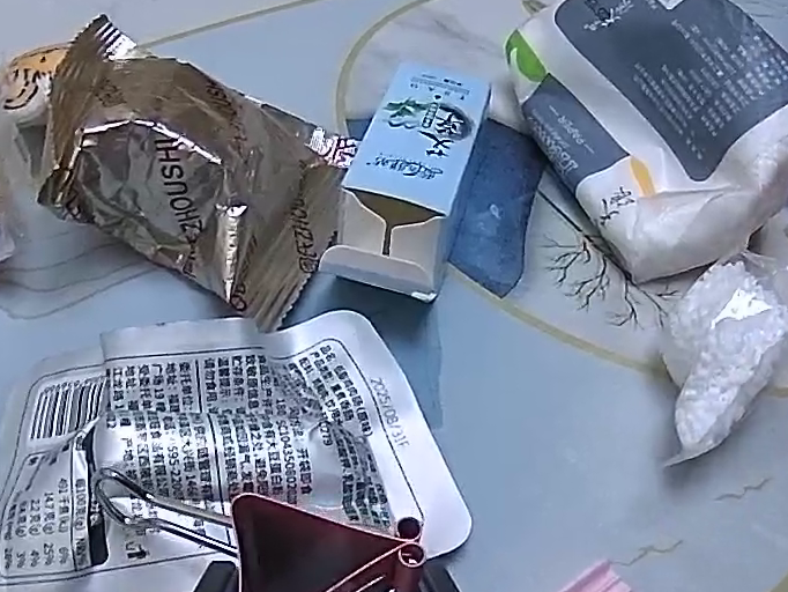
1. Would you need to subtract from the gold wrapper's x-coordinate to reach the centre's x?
no
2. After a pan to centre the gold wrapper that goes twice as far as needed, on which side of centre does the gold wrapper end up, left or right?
right
